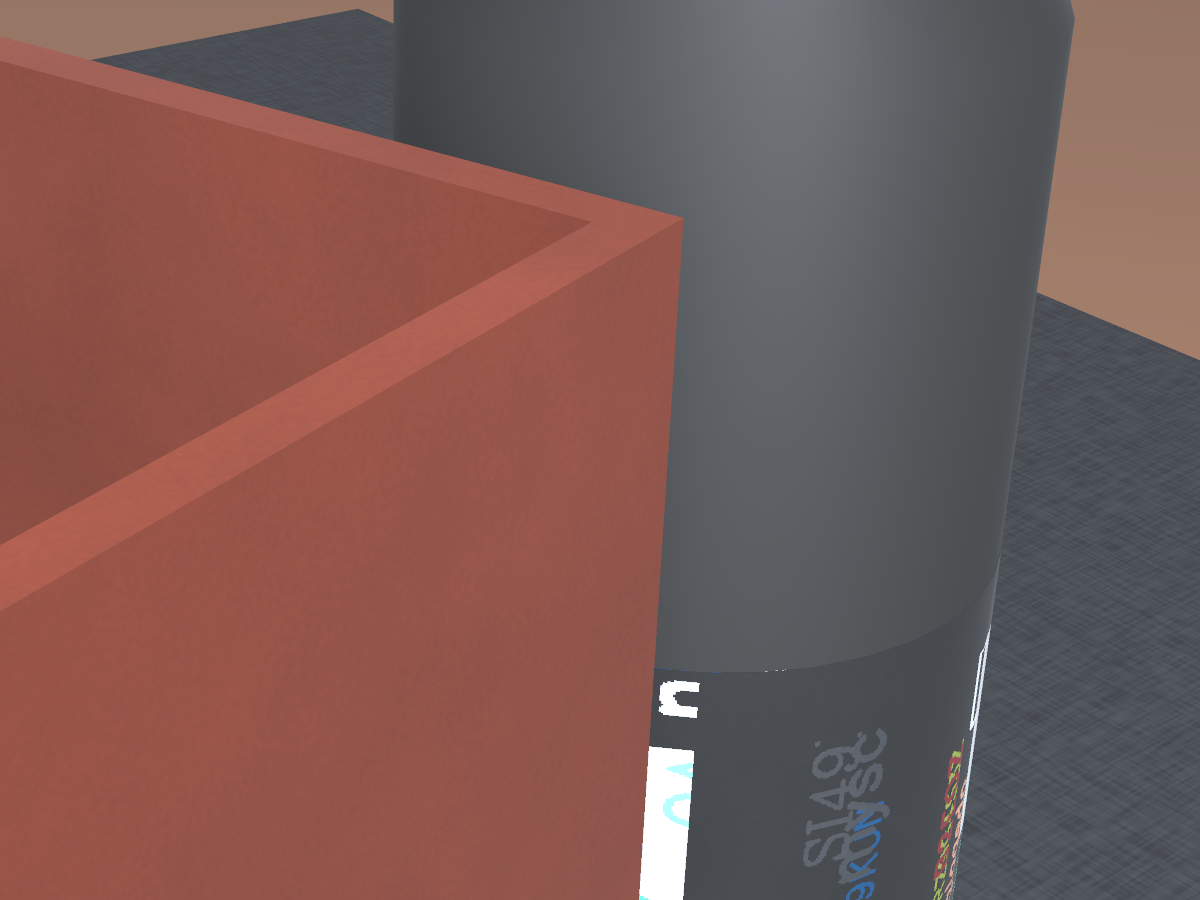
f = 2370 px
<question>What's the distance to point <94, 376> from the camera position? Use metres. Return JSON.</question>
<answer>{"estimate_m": 0.319}</answer>
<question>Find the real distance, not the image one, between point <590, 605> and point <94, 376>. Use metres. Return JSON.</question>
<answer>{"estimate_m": 0.085}</answer>
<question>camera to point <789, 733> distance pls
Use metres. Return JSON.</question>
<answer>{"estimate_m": 0.311}</answer>
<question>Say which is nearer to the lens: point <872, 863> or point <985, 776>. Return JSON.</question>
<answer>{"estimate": "point <872, 863>"}</answer>
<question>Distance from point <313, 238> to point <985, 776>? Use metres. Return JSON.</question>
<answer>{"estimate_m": 0.317}</answer>
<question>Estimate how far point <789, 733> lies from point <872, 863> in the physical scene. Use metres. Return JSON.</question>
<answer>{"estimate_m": 0.030}</answer>
